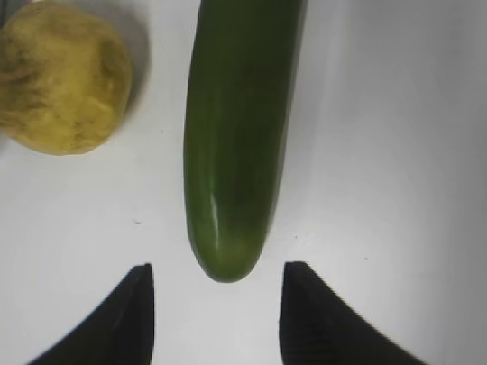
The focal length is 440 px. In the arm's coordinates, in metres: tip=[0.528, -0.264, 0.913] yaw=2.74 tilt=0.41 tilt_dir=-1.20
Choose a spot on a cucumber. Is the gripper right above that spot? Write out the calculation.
Cucumber: pixel (245, 42)
Where the gripper would land: (269, 227)
Offset right in the picture ≈ -0.010 m
Offset up in the picture ≈ 0.082 m
Picture right, in the arm's axes = (cos(yaw), sin(yaw)) = (cos(2.74), sin(2.74)) = (-0.920, 0.391)
Picture up, in the arm's axes = (-sin(yaw), cos(yaw)) = (-0.391, -0.920)
Move = offset right * picture right + offset up * picture up = -0.010 * (-0.920, 0.391) + 0.082 * (-0.391, -0.920) = (-0.023, -0.079) m
Goal = tip + move = (0.528, -0.264) + (-0.023, -0.079) = (0.505, -0.343) m
Distance to move = sqrt((-0.023)^2 + (-0.079)^2) = 0.082 m
Lined up (within 0.02 m)? 0.082 >= 0.02, so no
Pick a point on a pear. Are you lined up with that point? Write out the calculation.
Pear: pixel (49, 83)
Where the gripper would land: (269, 227)
Offset right in the picture ≈ -0.091 m
Offset up in the picture ≈ 0.065 m
Picture right, in the arm's axes = (cos(yaw), sin(yaw)) = (cos(2.74), sin(2.74)) = (-0.920, 0.391)
Picture up, in the arm's axes = (-sin(yaw), cos(yaw)) = (-0.391, -0.920)
Move = offset right * picture right + offset up * picture up = -0.091 * (-0.920, 0.391) + 0.065 * (-0.391, -0.920) = (0.058, -0.095) m
Goal = tip + move = (0.528, -0.264) + (0.058, -0.095) = (0.586, -0.359) m
Distance to move = sqrt(0.058^2 + (-0.095)^2) = 0.111 m
Lined up (within 0.02 m)? 0.111 >= 0.02, so no
